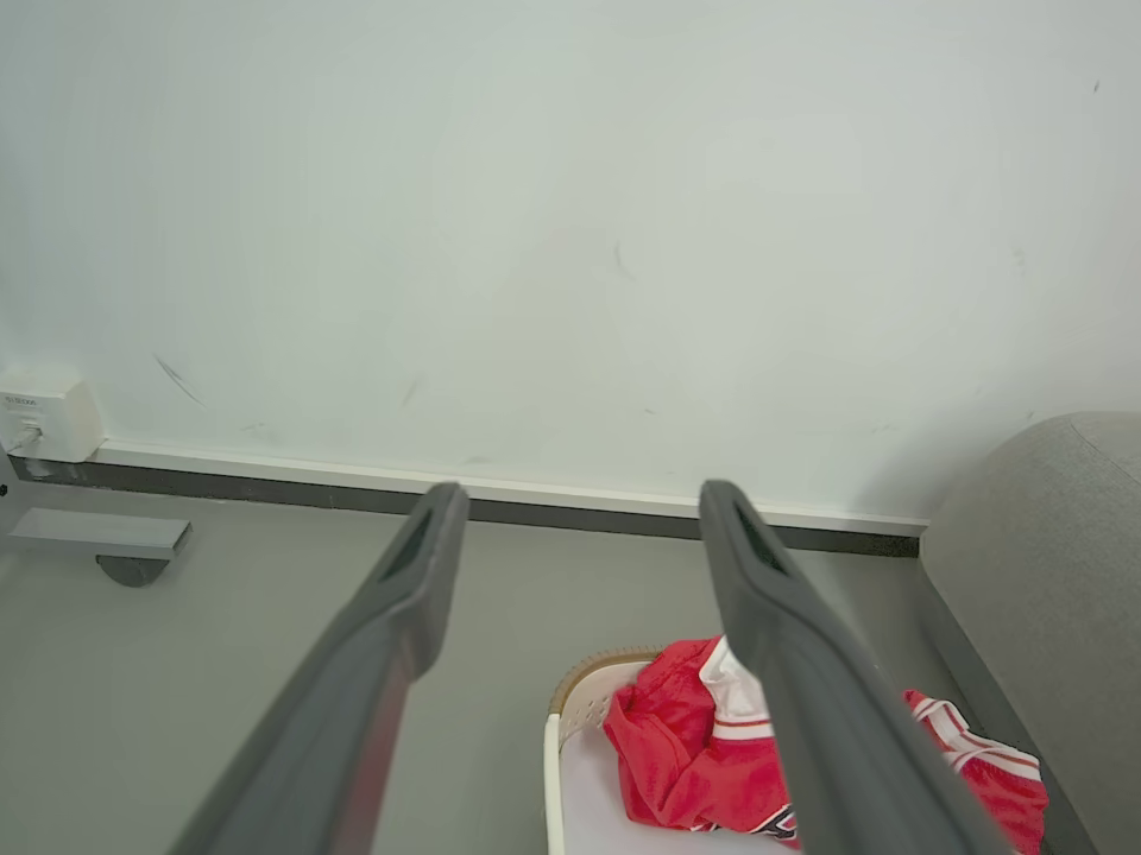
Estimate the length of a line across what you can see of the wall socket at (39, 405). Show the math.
Physical span ≈ 11.1 cm
Endpoints: (23, 368), (65, 461)
Span in the image = √((65 - 23)² + (461 - 368)²) = 102 px
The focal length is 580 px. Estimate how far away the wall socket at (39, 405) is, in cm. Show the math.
Depth = focal length × physical span / span in the image = 580 × 11.1 / 102 = 63.1 cm
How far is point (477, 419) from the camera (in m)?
0.705
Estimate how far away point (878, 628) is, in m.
0.743
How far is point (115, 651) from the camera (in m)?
0.565
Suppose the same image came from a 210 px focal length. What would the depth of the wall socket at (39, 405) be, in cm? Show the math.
Depth = focal length × physical span / span in the image = 210 × 11.1 / 102 = 22.9 cm
